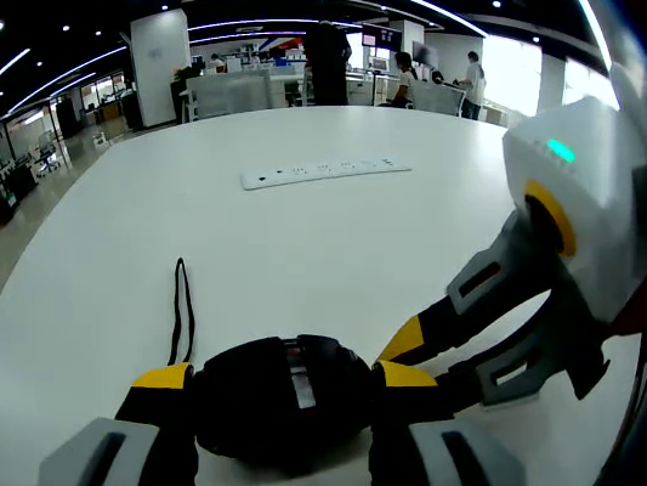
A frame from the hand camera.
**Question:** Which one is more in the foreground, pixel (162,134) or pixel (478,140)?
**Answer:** Pixel (162,134).

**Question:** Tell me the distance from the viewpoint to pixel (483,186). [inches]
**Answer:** 17.0 inches.

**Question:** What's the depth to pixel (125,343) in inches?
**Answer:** 6.2 inches.

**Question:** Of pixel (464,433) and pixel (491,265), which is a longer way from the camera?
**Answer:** Pixel (491,265).

